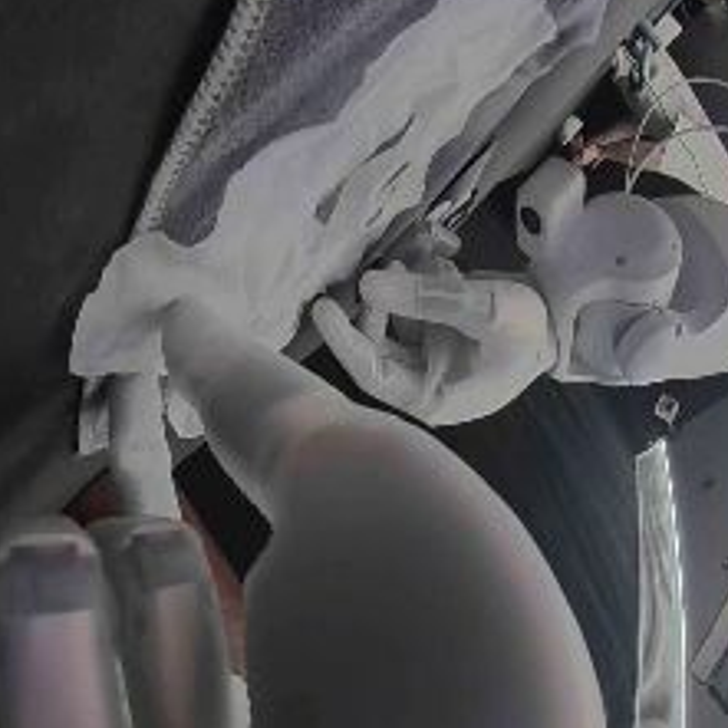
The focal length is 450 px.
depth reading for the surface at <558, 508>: 1589 millimetres
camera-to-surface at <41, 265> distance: 70 millimetres
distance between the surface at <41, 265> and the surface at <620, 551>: 2133 millimetres
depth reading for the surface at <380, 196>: 232 millimetres
